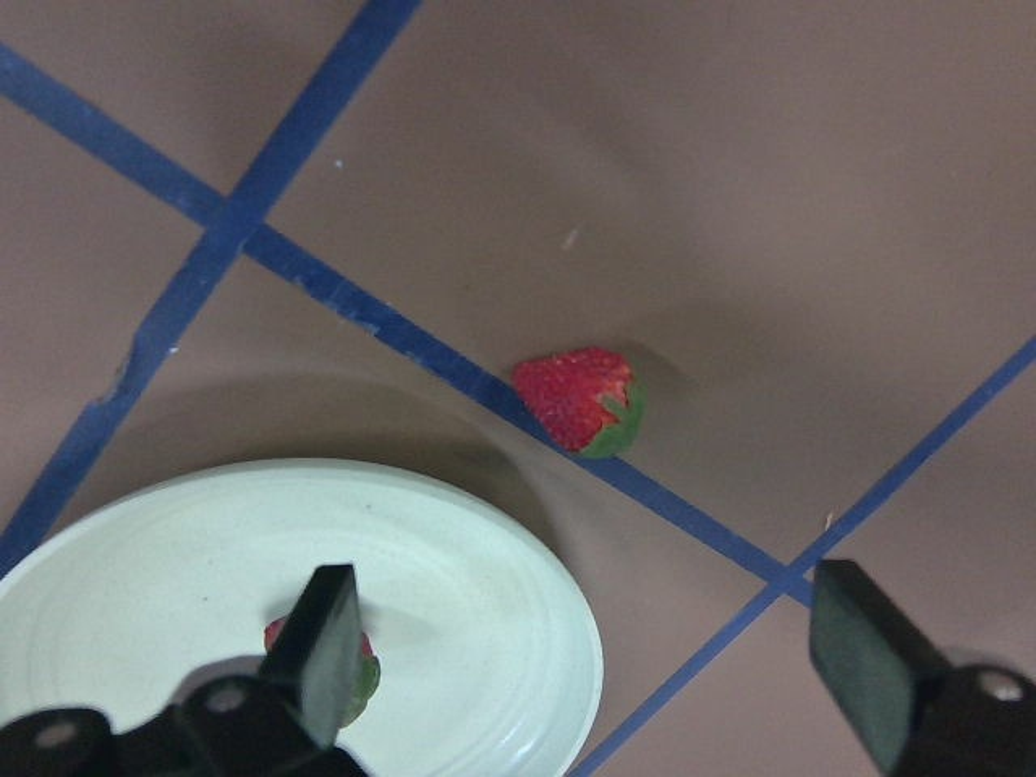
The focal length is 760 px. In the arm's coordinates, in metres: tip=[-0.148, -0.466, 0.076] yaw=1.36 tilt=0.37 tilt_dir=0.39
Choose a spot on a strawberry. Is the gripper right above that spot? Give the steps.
Strawberry: pixel (580, 392)
Going straight down, the gripper lands at: (524, 409)
Gap right in the picture ≈ 0.013 m
Gap up in the picture ≈ 0.009 m
Picture right, in the arm's axes = (cos(yaw), sin(yaw)) = (cos(1.36), sin(1.36)) = (0.209, 0.978)
Picture up, in the arm's axes = (-sin(yaw), cos(yaw)) = (-0.978, 0.209)
Move = gap right × picture right + gap up × picture up = 0.013 × (0.209, 0.978) + 0.009 × (-0.978, 0.209) = (-0.006, 0.015) m
Target = tip + move = (-0.148, -0.466) + (-0.006, 0.015) = (-0.154, -0.451) m
Length of the move = √((-0.006)² + 0.015²) = 0.016 m
Lined up (within 0.02 m)? 0.016 < 0.02, so yes
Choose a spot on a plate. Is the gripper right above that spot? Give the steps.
Plate: pixel (164, 586)
Going straight down, the gripper lands at: (524, 409)
Gap right in the picture ≈ -0.111 m
Gap up in the picture ≈ -0.050 m
Picture right, in the arm's axes = (cos(yaw), sin(yaw)) = (cos(1.36), sin(1.36)) = (0.209, 0.978)
Picture up, in the arm's axes = (-sin(yaw), cos(yaw)) = (-0.978, 0.209)
Move = gap right × picture right + gap up × picture up = -0.111 × (0.209, 0.978) + (-0.050) × (-0.978, 0.209) = (0.026, -0.119) m
Target = tip + move = (-0.148, -0.466) + (0.026, -0.119) = (-0.122, -0.585) m
Length of the move = √(0.026² + (-0.119)²) = 0.122 m
Lined up (within 0.02 m)? 0.122 ≥ 0.02, so no
